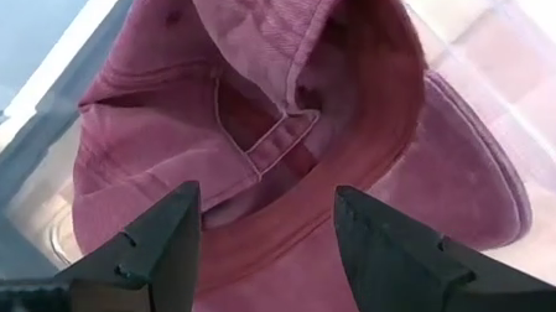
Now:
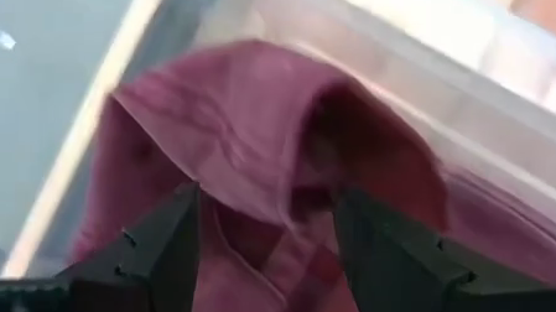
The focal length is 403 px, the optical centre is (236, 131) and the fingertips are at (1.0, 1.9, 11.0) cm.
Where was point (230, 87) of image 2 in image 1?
out of view
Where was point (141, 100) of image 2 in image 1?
out of view
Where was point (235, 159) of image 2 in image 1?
[264, 29]
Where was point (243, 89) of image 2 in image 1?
out of view
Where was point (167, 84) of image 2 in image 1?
out of view
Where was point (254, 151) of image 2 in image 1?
[283, 23]
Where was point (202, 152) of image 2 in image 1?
[233, 20]
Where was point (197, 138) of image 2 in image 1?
[232, 6]
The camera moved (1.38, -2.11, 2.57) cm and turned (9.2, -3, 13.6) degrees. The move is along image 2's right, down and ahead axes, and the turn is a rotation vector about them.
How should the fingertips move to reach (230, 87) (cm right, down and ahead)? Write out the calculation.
Match in image 1: out of view, so can't triangulate
Depth ≈ 13.3 cm
Right of the camera = (x - centre x) * depth / focal length = (230 - 236) * 13.3 / 403 = -0.2 cm
Down from the camera = (y - centre y) * depth / focal length = (87 - 131) * 13.3 / 403 = -1.5 cm
Offset = (right, down, depth) - fingertips = (-0.2, -1.5, 13.3) - (1.0, 1.9, 11.0) = (-1.2, -3.4, 2.3) cm
If I closed now, would that point be between the fingertips? no
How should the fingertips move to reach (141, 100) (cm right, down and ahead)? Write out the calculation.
Match in image 1: out of view, so can't triangulate
Depth ≈ 14.8 cm
Right of the camera = (x - centre x) * depth / focal length = (141 - 236) * 14.8 / 403 = -3.5 cm
Down from the camera = (y - centre y) * depth / focal length = (100 - 131) * 14.8 / 403 = -1.1 cm
Offset = (right, down, depth) - fingertips = (-3.5, -1.1, 14.8) - (1.0, 1.9, 11.0) = (-4.5, -3.0, 3.8) cm
If I closed now, would that point be between the fingertips? no
